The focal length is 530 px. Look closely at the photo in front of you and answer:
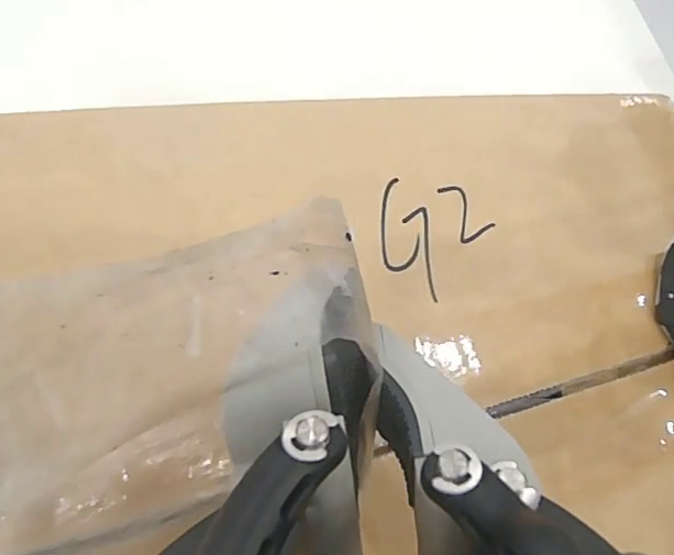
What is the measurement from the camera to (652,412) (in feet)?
0.574

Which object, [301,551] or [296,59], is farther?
[296,59]

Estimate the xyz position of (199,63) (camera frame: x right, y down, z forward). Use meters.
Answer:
(-0.092, -0.145, 0.379)

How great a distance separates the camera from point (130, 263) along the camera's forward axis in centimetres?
15.2

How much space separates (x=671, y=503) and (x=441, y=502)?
0.451 feet

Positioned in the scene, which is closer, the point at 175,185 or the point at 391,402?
the point at 391,402

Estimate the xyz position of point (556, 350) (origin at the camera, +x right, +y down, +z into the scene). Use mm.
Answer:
(76, 25, 175)

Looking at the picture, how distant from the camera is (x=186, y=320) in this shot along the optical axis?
143 mm

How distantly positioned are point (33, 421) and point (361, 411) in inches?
3.03

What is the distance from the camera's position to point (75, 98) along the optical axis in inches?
13.63

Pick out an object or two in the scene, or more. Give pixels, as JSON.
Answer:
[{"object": "half-peeled clear tape", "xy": [54, 380]}]

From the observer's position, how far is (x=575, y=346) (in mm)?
177

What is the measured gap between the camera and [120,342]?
0.137 m

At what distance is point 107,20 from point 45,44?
43 millimetres

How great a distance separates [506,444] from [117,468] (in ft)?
0.296

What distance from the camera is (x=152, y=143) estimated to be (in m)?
0.168

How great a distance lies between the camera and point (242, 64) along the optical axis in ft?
1.274

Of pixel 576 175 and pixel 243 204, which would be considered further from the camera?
pixel 576 175
